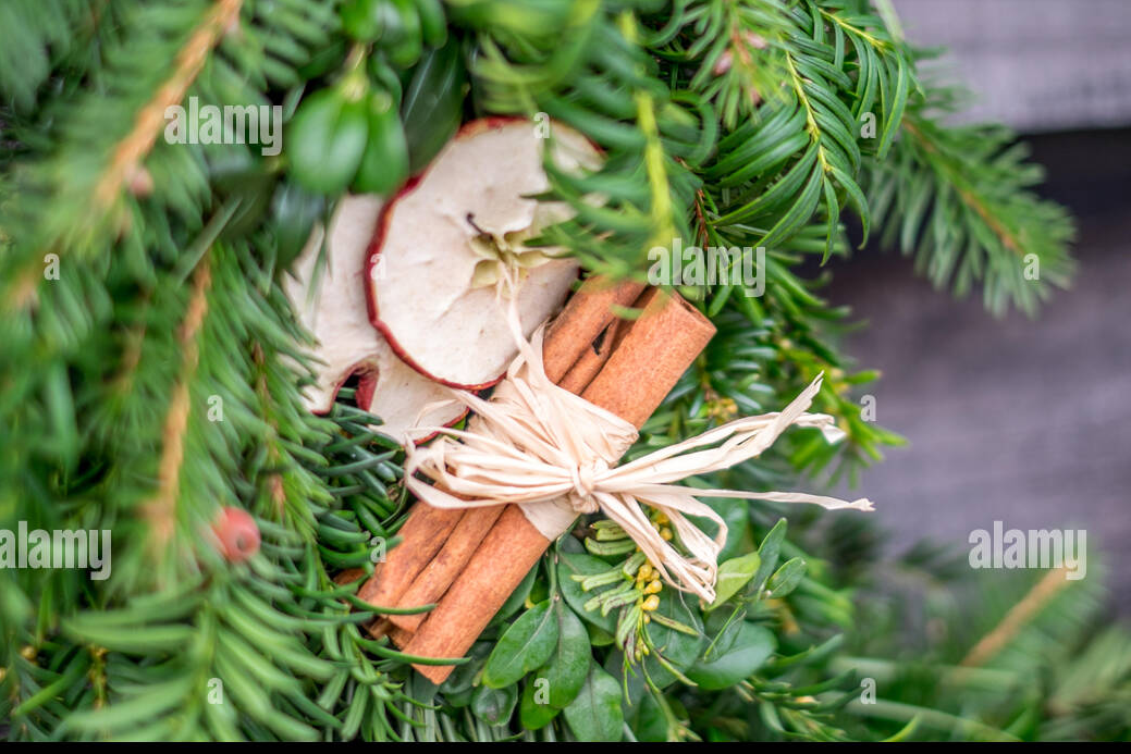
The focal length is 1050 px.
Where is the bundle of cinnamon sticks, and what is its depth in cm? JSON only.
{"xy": [506, 533], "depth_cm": 21.4}
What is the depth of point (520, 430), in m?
0.206
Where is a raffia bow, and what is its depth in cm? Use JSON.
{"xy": [585, 476], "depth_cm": 20.7}
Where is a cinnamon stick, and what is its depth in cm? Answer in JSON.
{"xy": [514, 531], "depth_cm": 21.4}
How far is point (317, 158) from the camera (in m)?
0.163
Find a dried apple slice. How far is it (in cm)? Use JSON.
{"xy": [470, 250], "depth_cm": 19.9}
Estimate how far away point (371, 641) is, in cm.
20.3
